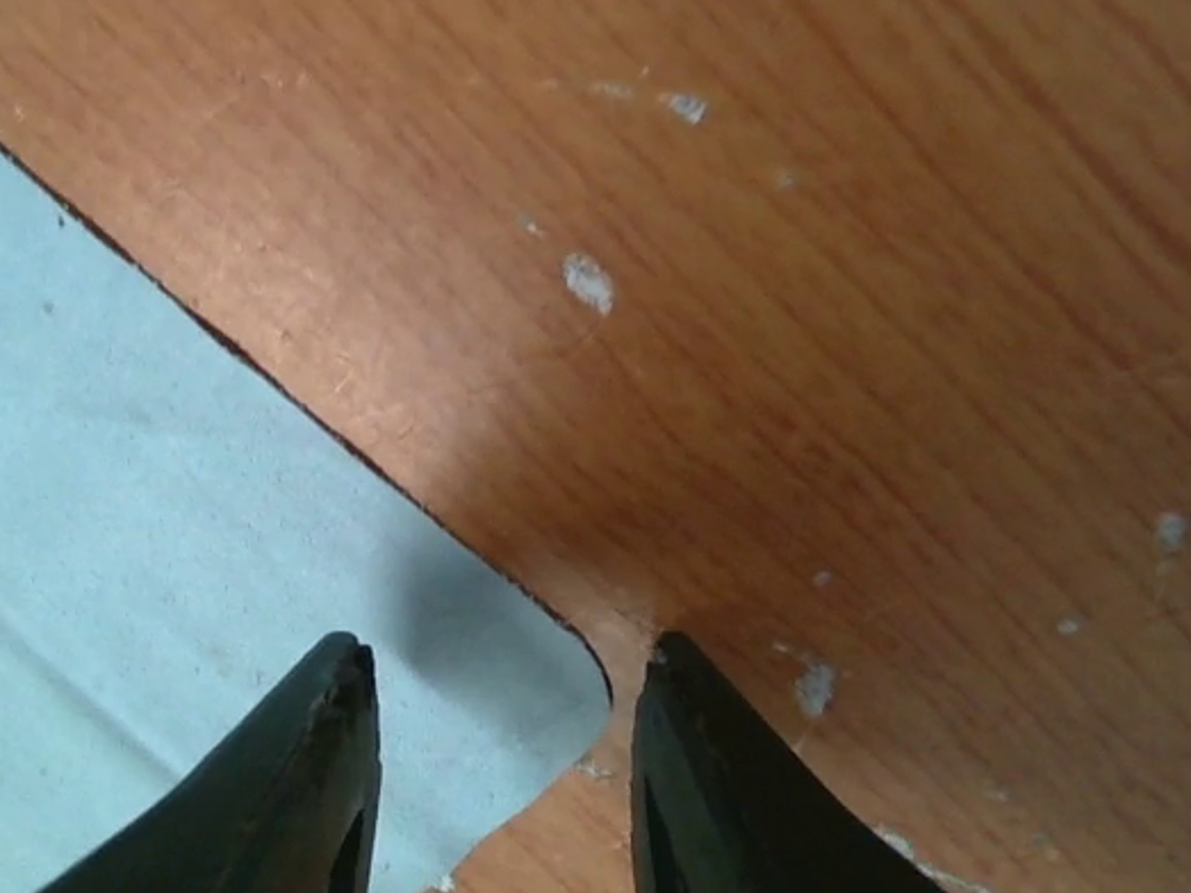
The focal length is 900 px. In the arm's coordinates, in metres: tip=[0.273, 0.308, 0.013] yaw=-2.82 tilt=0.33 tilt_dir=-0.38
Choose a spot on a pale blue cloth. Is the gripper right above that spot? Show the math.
Pale blue cloth: at (62, 531)
Going straight down, the gripper lands at: (515, 647)
Offset right in the picture ≈ -0.058 m
Offset up in the picture ≈ 0.008 m
Picture right, in the arm's axes = (cos(yaw), sin(yaw)) = (cos(-2.82), sin(-2.82)) = (-0.949, -0.316)
Picture up, in the arm's axes = (-sin(yaw), cos(yaw)) = (0.316, -0.949)
Move = offset right · picture right + offset up · picture up = -0.058 · (-0.949, -0.316) + 0.008 · (0.316, -0.949) = (0.058, 0.011) m
New position = tip + move = (0.273, 0.308) + (0.058, 0.011) = (0.331, 0.319) m
Distance to move = √(0.058² + 0.011²) = 0.059 m
Lined up (within 0.02 m)? 0.059 ≥ 0.02, so no
